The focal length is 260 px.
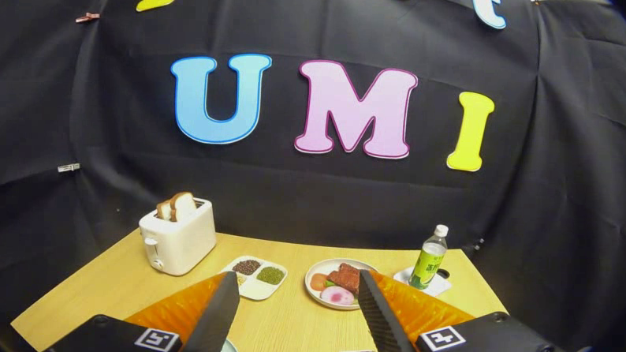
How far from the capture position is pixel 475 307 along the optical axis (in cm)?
46.5

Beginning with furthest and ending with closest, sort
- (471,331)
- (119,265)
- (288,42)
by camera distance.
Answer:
1. (288,42)
2. (119,265)
3. (471,331)

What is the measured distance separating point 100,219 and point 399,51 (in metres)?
1.397

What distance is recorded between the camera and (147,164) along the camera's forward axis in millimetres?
805

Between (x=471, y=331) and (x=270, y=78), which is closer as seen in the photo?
(x=471, y=331)

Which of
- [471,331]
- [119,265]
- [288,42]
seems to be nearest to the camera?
[471,331]

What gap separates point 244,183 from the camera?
82.2 centimetres

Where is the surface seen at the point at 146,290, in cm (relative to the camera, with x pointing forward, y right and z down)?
(48.7, -41.3, 33.0)

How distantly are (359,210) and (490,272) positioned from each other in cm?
75.5

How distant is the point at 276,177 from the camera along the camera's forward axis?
0.815 metres

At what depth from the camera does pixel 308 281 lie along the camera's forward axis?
59.9 centimetres

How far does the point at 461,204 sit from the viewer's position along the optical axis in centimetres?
85.3

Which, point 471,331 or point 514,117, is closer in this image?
point 471,331

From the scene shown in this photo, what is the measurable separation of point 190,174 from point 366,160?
588 millimetres

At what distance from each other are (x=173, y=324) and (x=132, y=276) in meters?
0.664

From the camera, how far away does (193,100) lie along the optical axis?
736mm

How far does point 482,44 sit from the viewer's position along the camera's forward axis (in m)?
0.688

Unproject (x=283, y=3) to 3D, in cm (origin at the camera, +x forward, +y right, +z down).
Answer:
(65.2, -8.8, -63.7)

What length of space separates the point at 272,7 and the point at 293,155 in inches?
22.36

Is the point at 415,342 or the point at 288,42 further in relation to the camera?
the point at 288,42

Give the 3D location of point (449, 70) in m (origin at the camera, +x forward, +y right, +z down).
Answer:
(0.721, 0.465, -0.406)

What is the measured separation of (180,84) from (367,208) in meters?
0.784

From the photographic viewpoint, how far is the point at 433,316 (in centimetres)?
8.8
